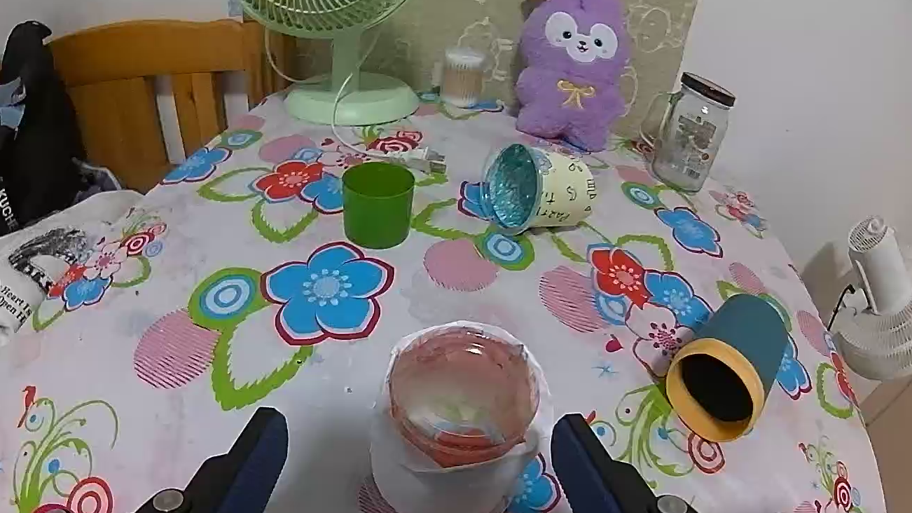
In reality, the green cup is 0.048 m wide.
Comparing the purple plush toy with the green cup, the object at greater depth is the purple plush toy.
